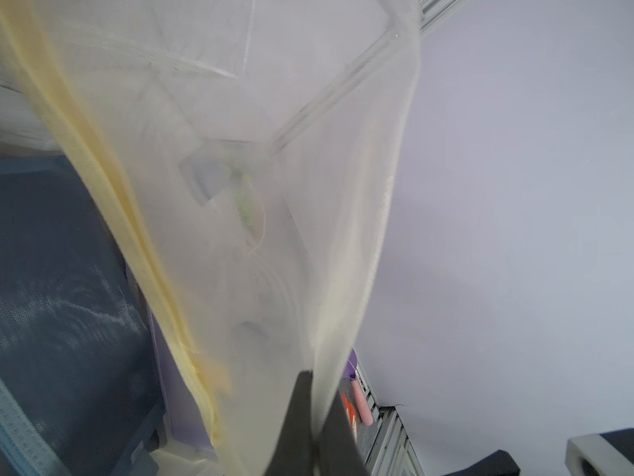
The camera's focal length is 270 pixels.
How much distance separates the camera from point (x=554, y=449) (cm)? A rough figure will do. It's about 55 centimetres away.
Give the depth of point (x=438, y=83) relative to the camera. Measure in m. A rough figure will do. Around 0.49 metres.
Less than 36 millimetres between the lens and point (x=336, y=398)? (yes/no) No.
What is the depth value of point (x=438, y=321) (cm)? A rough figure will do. 60 centimetres, roughly.
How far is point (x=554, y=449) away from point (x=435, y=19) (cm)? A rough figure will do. ~80 centimetres
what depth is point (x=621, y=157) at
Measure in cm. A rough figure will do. About 41 centimetres from the camera.
